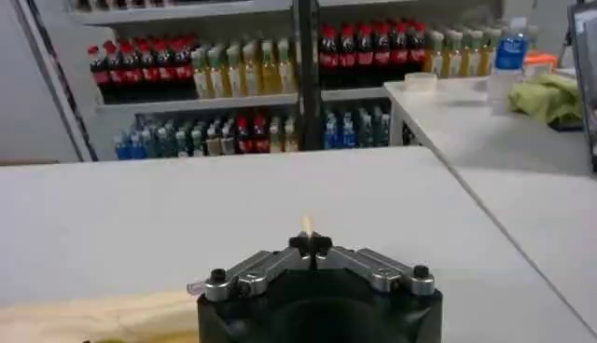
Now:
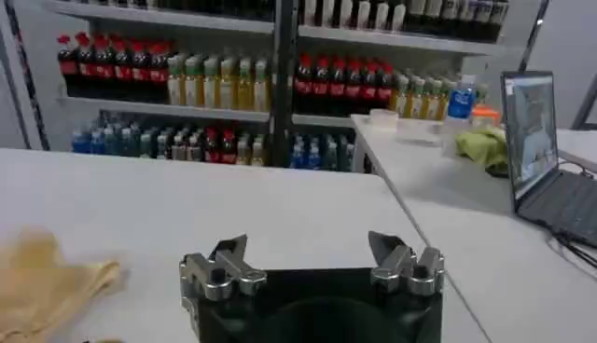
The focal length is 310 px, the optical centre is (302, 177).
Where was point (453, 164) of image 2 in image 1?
[507, 122]
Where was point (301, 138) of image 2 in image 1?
[333, 114]
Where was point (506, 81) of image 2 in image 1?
[576, 17]
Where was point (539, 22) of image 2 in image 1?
out of view
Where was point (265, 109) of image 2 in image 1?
[293, 90]
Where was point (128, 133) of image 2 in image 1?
[164, 133]
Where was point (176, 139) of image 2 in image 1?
[209, 132]
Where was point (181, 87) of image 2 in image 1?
[207, 79]
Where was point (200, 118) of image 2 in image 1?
[229, 109]
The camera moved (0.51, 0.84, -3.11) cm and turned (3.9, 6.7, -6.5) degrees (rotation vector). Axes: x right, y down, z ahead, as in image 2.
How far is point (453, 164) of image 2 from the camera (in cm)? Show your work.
Same point in image 1: (507, 122)
Lens distortion: small
Corrected for the turn = (507, 122) rotated by (-3.9, -6.7, 6.5) degrees = (461, 166)
Shift in x = 461 - 453 = 8 px, too small to triangulate
Estimated depth ≈ 78.2 cm
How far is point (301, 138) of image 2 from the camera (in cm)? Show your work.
Same point in image 1: (333, 114)
Lens distortion: small
Corrected for the turn = (333, 114) rotated by (-3.9, -6.7, 6.5) degrees = (302, 138)
Shift in x = 302 - 301 = 1 px, too small to triangulate
Estimated depth ≈ 155.7 cm
